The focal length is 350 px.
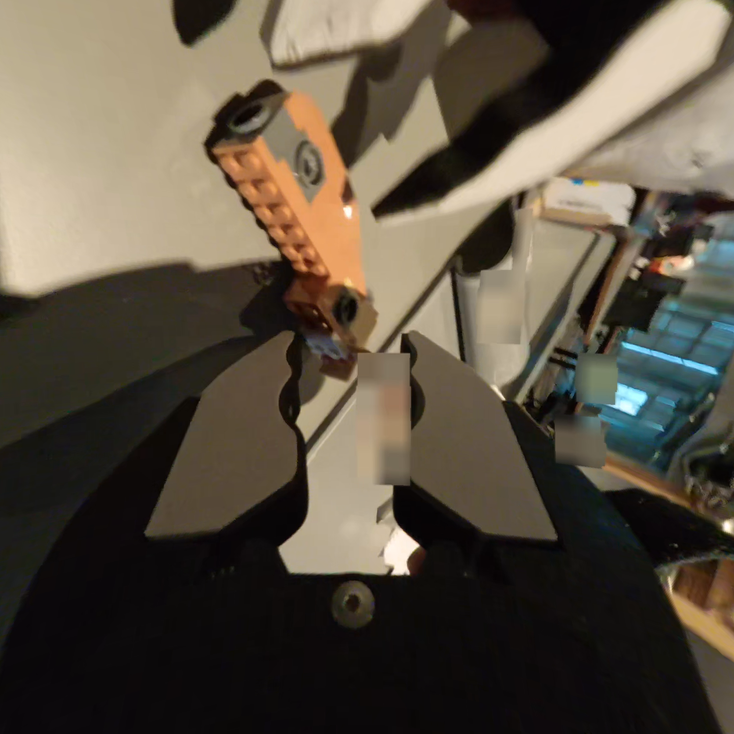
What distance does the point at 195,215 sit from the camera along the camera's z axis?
101 mm

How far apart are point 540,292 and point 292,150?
0.446m

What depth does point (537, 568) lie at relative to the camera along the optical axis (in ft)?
0.197

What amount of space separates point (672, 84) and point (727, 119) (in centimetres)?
21.4

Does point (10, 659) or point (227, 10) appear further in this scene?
point (227, 10)

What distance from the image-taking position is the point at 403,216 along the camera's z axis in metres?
0.109

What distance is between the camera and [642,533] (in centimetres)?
9.8

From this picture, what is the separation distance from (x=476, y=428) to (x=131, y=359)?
99 mm

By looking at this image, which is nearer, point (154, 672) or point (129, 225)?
point (154, 672)

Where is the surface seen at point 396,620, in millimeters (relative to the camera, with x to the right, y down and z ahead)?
(4, 34, 49)

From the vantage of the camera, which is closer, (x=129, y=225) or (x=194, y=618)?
(x=194, y=618)

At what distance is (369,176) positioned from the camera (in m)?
0.150

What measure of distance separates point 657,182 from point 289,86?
0.287 meters

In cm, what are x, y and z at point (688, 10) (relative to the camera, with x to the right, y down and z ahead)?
(7.1, -7.9, 8.0)

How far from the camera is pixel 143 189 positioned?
8.9 cm

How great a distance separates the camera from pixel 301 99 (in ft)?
0.310

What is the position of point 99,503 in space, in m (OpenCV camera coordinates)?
(-0.051, 0.025, 0.065)

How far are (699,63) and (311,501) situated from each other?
0.232m

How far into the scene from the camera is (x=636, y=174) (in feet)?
0.888

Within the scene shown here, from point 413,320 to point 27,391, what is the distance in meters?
0.178

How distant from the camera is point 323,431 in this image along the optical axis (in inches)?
7.52
